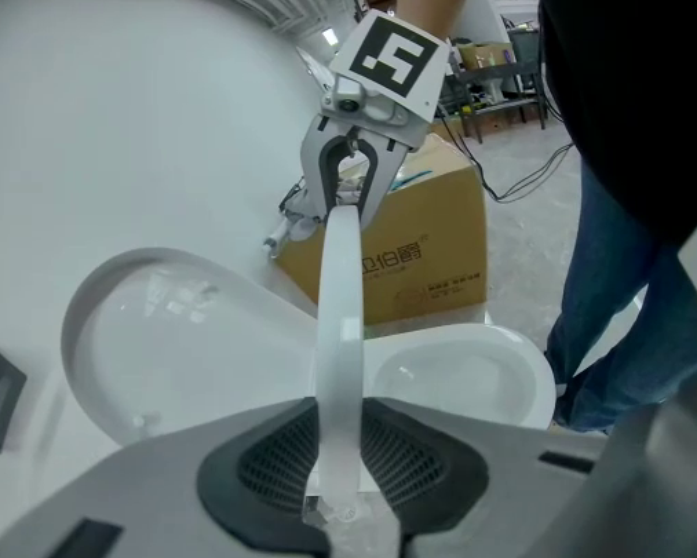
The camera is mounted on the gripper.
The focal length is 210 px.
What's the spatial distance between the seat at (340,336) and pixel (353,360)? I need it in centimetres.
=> about 1.4 cm
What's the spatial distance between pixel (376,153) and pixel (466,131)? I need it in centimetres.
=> about 325.8 cm
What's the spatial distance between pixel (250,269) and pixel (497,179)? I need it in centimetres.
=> about 196.2 cm
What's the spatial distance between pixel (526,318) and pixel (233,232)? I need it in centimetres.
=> about 125.8 cm
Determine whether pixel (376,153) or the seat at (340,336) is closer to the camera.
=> the seat at (340,336)
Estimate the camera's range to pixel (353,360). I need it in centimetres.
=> about 10.2 cm
